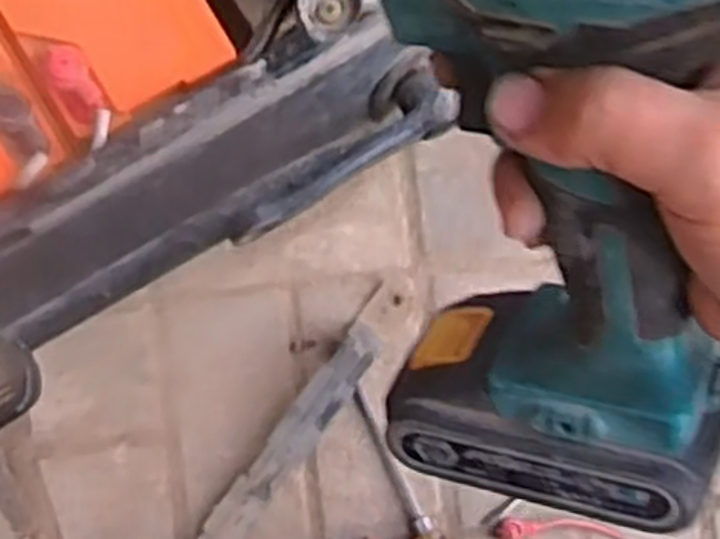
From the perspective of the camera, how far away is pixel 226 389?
0.711 meters

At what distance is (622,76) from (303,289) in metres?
0.503

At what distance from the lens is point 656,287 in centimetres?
29.1

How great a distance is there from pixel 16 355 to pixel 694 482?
28.1 centimetres

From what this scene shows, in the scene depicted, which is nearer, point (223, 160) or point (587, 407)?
point (587, 407)

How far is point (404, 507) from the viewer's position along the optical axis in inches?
27.97

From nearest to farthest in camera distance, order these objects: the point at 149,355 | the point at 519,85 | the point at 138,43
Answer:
the point at 519,85, the point at 138,43, the point at 149,355

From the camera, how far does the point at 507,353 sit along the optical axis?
323 millimetres

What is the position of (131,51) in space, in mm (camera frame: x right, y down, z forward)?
(-94, -88, 414)

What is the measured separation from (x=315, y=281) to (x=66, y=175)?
1.172 feet

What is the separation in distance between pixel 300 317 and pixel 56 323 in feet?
0.888

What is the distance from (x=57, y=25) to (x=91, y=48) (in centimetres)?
1.7

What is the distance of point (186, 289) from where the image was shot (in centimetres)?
71.3

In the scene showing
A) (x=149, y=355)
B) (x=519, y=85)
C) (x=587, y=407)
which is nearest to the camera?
(x=519, y=85)

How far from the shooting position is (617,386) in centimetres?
30.2

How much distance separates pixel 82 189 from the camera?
393mm

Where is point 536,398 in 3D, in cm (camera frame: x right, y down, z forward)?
(5.5, 4.1, 31.1)

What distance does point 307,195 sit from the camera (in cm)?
44.0

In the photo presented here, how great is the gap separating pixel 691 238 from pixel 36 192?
0.256 meters

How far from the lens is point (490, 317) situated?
35.0 cm

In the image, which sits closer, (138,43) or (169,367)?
(138,43)

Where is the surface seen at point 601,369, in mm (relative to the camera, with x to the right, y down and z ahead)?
(72, 31, 303)

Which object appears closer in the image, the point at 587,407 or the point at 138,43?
the point at 587,407
